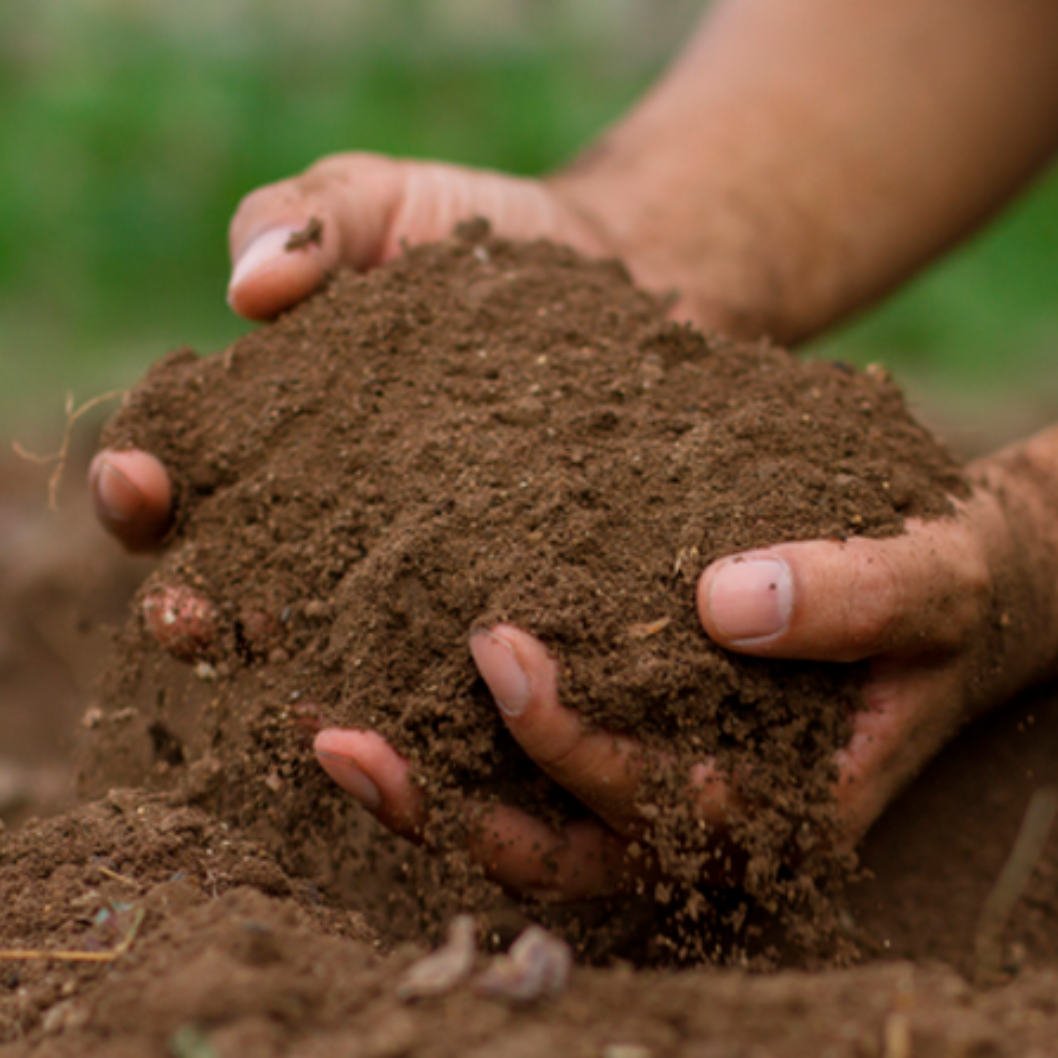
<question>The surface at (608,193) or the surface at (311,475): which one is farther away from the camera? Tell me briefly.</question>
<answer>The more distant is the surface at (608,193).</answer>
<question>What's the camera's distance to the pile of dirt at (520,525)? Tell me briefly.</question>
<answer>Its depth is about 47.1 cm.</answer>
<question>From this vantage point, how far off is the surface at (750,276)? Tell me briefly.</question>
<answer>It's roughly 64.3 cm from the lens.</answer>
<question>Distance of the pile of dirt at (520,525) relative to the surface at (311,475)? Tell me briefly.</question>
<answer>Around 6.3 cm.</answer>
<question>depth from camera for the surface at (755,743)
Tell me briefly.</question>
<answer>46.7 cm from the camera.</answer>
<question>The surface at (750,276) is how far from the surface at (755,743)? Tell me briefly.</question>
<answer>It's about 22.3 cm.</answer>
